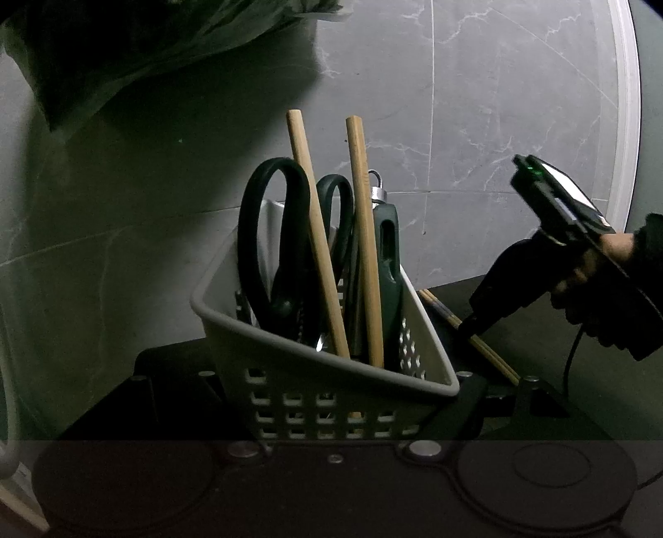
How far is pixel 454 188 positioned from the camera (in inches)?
14.51

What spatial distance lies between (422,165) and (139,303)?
349mm

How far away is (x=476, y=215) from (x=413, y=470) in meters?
0.428

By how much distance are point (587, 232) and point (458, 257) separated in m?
0.264

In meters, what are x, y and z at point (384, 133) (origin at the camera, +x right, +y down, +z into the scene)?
(0.054, -0.163, 0.298)

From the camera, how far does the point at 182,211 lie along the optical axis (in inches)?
9.97

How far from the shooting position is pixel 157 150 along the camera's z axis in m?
0.218

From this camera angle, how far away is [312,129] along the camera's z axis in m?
0.268

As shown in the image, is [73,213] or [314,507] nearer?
[314,507]

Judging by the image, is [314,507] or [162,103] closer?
[314,507]

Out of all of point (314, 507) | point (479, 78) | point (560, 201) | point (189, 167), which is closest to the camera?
point (314, 507)

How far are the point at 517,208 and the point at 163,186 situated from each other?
50.4 centimetres

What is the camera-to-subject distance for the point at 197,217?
0.262 meters

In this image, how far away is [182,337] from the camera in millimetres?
308

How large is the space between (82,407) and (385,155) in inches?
19.47

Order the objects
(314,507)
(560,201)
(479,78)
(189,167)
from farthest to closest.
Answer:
1. (479,78)
2. (189,167)
3. (560,201)
4. (314,507)

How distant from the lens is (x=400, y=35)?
0.246m

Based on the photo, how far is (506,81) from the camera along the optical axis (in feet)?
1.037

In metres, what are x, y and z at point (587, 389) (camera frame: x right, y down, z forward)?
(0.279, 0.114, 0.238)

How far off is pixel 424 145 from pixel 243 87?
0.694 ft

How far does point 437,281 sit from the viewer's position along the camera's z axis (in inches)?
16.93

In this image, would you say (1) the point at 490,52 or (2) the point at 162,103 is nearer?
(2) the point at 162,103

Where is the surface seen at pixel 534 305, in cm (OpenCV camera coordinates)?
(29.8, 2.9, 38.9)
